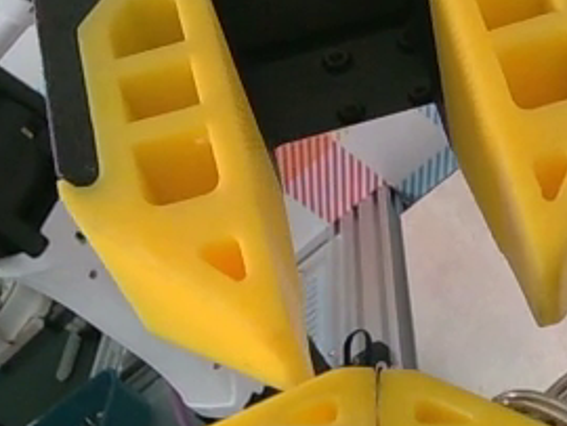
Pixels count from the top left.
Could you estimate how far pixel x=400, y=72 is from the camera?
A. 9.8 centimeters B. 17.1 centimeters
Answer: B
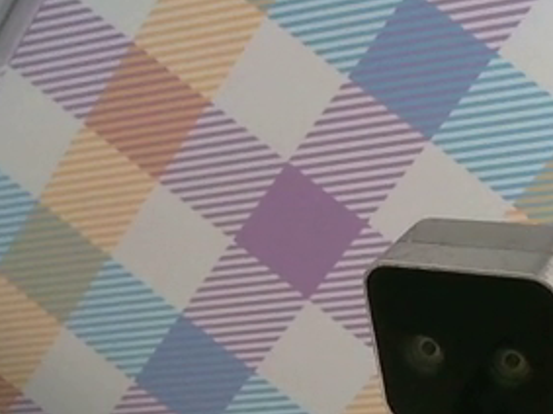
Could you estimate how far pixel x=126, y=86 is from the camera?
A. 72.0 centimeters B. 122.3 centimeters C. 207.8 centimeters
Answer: A
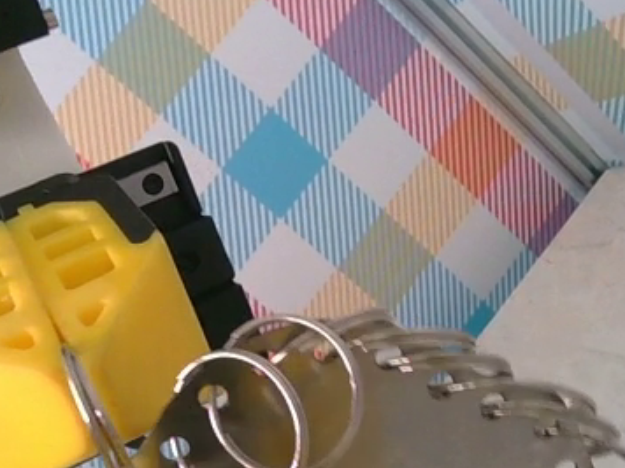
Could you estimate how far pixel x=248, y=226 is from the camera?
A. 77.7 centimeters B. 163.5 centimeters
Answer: A
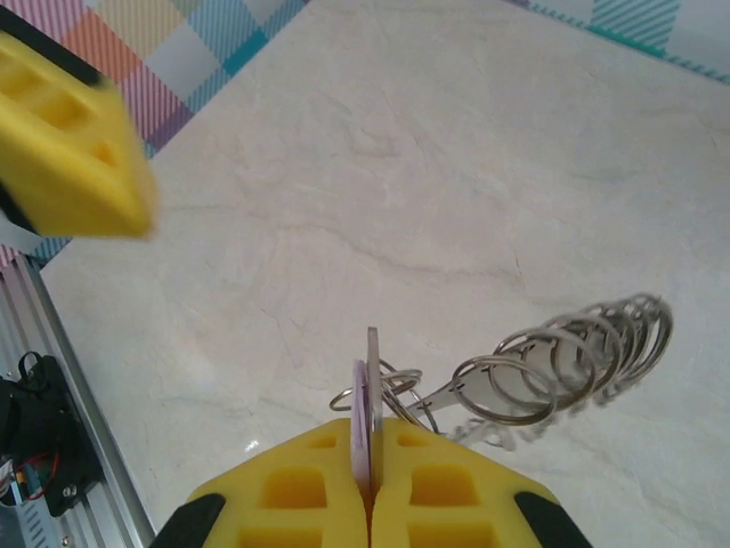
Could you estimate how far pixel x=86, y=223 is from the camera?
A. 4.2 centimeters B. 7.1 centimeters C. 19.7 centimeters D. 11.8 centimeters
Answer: D
